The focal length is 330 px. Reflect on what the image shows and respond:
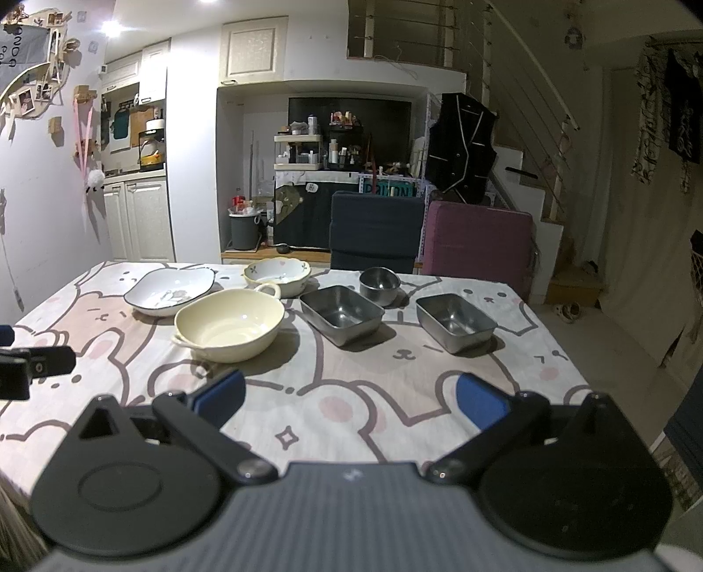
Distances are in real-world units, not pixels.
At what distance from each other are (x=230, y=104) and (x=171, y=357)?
2.285 m

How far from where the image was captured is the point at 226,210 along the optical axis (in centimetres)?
228.5

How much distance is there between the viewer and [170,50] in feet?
5.274

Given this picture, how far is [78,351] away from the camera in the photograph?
0.432 m

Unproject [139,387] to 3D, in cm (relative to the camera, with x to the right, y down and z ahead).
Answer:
(-30.7, 12.6, 38.8)

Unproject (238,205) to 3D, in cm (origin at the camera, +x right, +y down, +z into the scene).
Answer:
(-83.6, -70.1, 226.3)

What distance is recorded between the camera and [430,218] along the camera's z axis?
1943 mm

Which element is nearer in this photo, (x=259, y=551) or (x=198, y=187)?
(x=259, y=551)

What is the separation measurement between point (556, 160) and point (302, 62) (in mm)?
1891

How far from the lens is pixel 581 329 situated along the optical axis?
2.039 meters

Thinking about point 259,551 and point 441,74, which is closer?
point 259,551

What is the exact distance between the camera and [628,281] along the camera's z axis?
196.1 centimetres

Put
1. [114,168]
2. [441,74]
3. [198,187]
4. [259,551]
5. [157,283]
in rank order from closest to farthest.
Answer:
[259,551] → [157,283] → [441,74] → [198,187] → [114,168]

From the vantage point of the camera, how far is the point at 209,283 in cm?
64.7

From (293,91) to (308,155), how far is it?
0.559 metres

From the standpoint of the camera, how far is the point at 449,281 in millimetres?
776

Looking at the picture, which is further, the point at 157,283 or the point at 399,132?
the point at 399,132

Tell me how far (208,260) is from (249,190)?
2.189ft

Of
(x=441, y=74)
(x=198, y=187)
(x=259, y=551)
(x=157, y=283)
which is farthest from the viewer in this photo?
(x=198, y=187)

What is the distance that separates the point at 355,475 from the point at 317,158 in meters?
2.329

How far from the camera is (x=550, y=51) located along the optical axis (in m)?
1.638

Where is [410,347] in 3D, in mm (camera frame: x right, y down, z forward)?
(97, 79, 529)

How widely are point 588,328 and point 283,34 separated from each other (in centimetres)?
305.6
